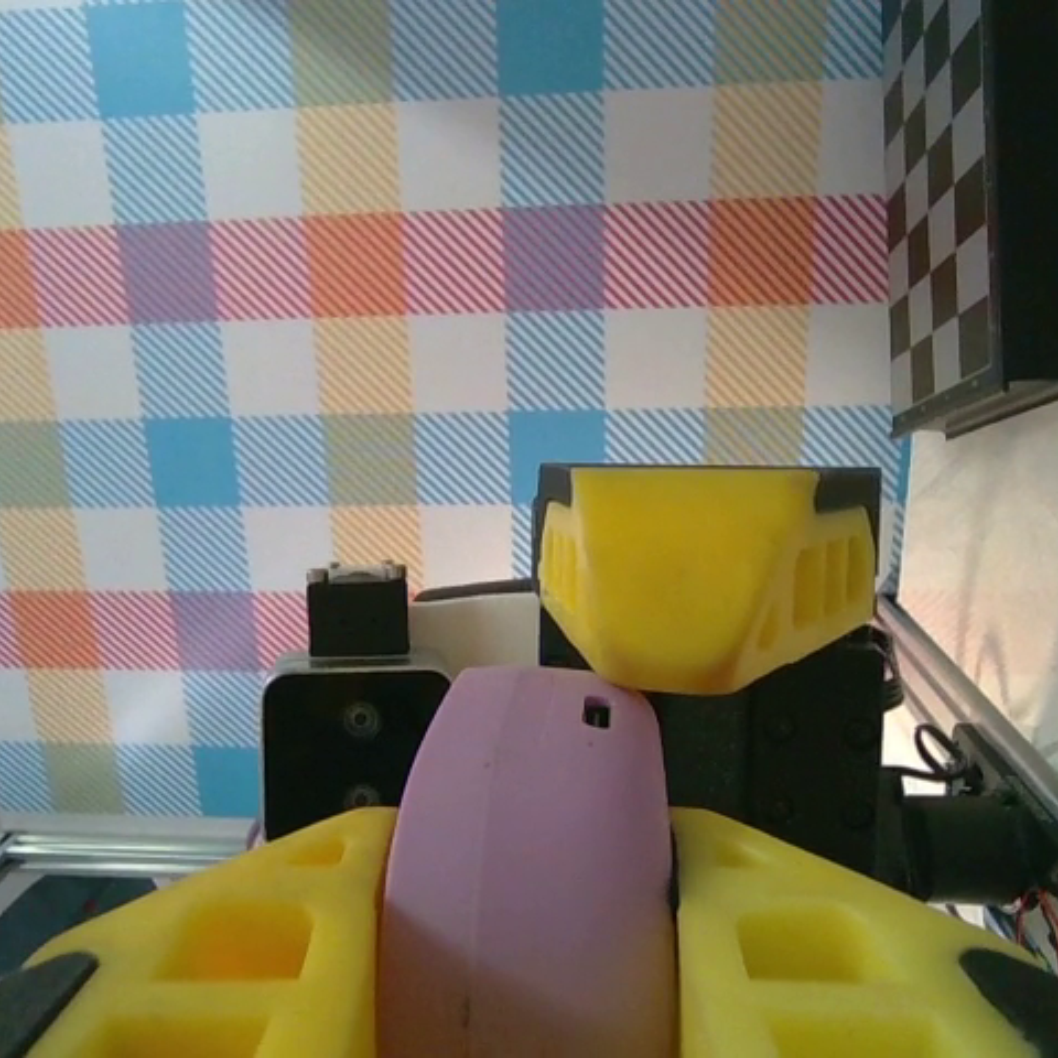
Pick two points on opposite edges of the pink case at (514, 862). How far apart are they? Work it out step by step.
True size ≈ 2.5 cm
Endpoints: (389, 862), (668, 862)
Size in pixels = 668 - 389 = 279 px
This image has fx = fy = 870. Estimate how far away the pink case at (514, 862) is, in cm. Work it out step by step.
Distance = focal length · true size / size in pixels = 870 · 2.5 / 279 = 7.8 cm
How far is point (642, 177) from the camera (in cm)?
72.2
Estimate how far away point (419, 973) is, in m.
0.071
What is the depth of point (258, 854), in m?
0.080
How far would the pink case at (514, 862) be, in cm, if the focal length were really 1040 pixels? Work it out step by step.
Distance = focal length · true size / size in pixels = 1040 · 2.5 / 279 = 9.3 cm
